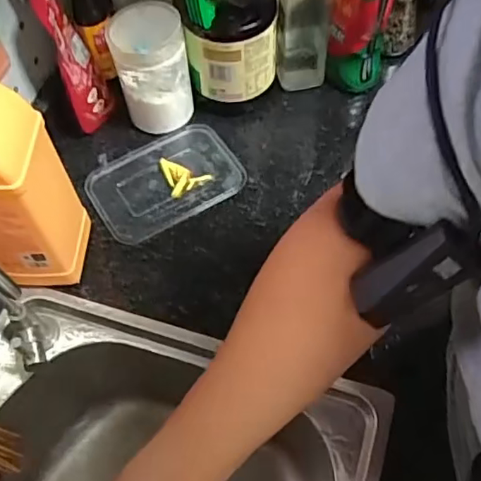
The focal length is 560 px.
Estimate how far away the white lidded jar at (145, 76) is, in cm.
65.0
